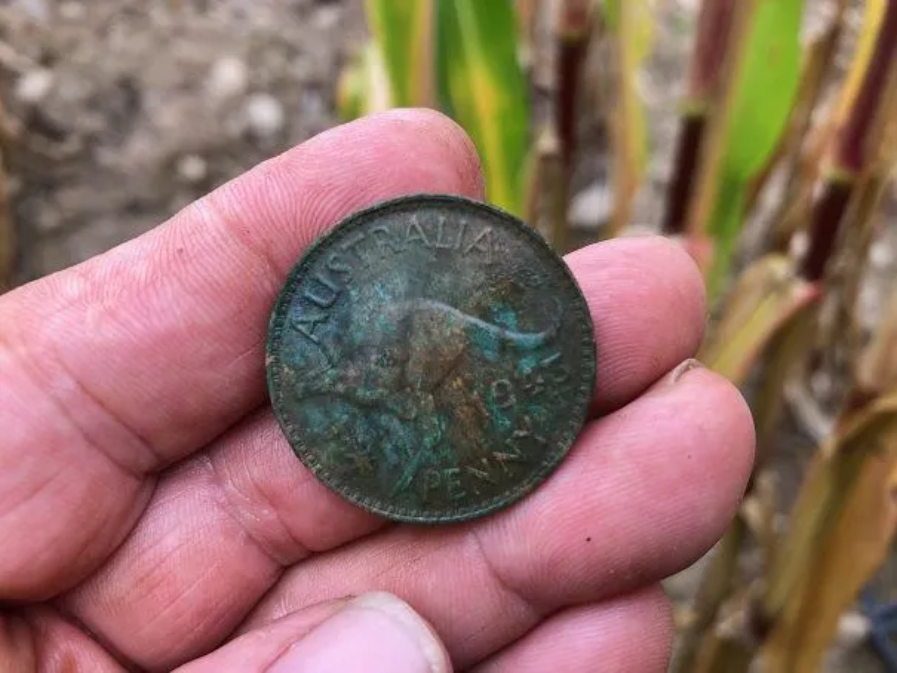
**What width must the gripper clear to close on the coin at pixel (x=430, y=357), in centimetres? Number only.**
3.1

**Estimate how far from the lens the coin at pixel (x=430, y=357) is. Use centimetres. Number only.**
14.2

